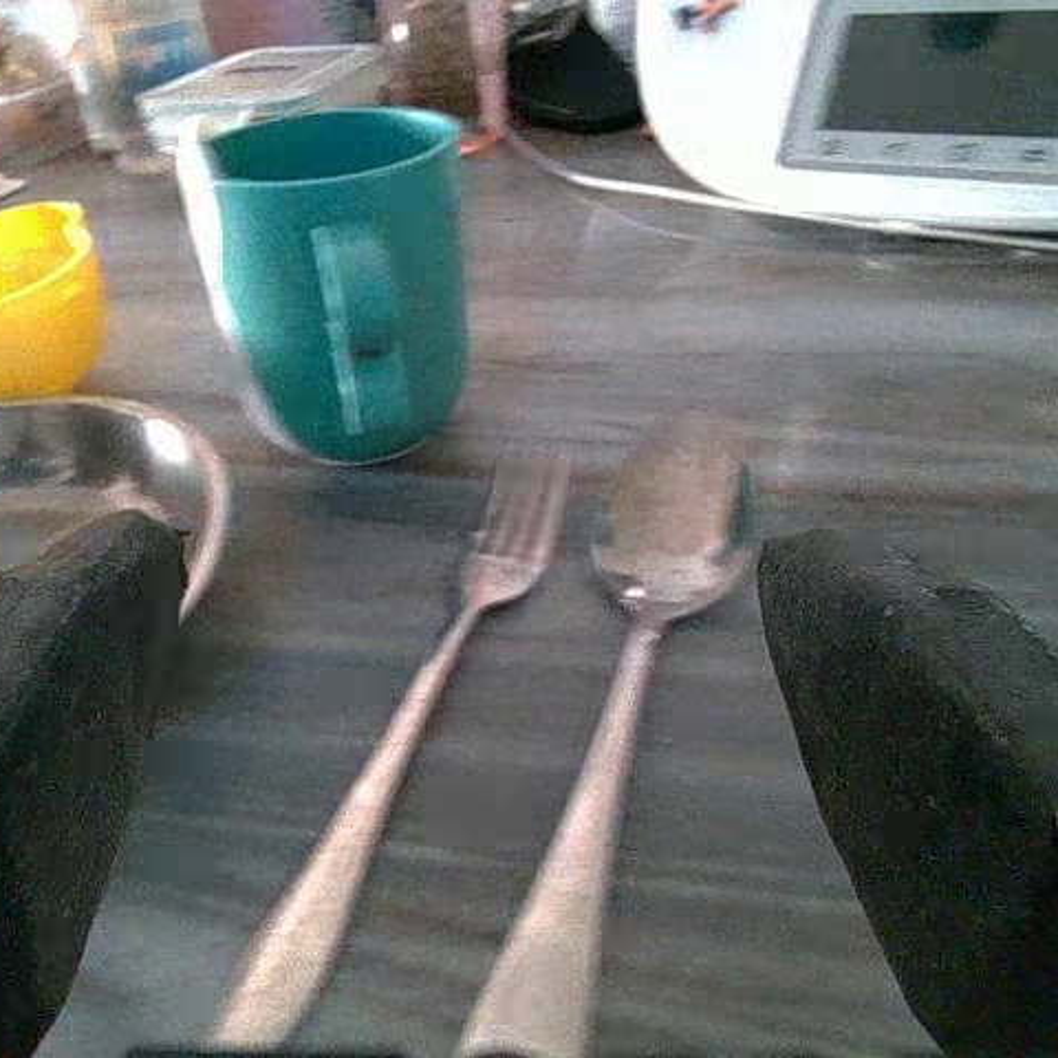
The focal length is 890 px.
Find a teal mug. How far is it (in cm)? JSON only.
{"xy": [325, 214], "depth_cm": 22.0}
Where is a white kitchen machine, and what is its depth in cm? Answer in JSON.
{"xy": [926, 111], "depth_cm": 35.5}
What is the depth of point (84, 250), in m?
0.306
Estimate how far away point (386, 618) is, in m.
0.219
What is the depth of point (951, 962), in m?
0.067
